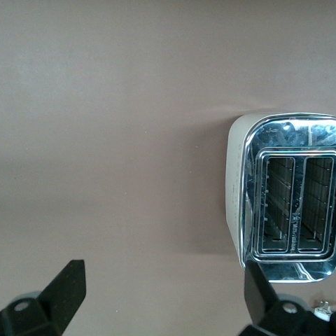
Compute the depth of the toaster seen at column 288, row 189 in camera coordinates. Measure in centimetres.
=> Roughly 37.2 centimetres
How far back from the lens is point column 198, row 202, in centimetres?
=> Roughly 56.1 centimetres
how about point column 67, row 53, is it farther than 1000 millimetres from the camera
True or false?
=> False
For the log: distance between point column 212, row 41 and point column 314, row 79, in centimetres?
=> Roughly 20.7 centimetres
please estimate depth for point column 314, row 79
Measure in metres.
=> Roughly 0.495 metres
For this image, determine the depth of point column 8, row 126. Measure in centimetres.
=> Roughly 55.7 centimetres
